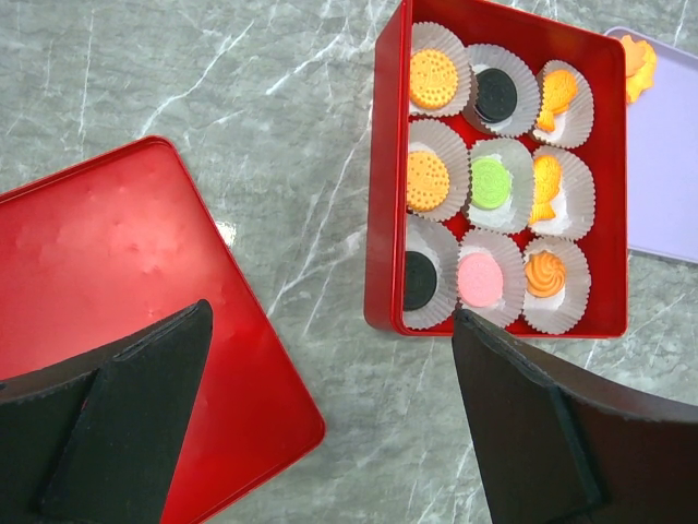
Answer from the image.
If this image were shown on a transparent display and viewed from its front, is the green cookie at (491,175) to the right or left of the red lid at (112,245)? Return JSON.
=> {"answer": "right"}
If a robot mixed up left and right and fetched what it thought was the right one of the green cookie at (491,175) and the red lid at (112,245) in this image, which would it bring, the green cookie at (491,175) or the red lid at (112,245)? Return JSON.
=> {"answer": "the red lid"}
Gust hitting the orange swirl cookie at (546,272) on its centre-facing side: would it move left or right in the photo? Return JSON.
=> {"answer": "right"}
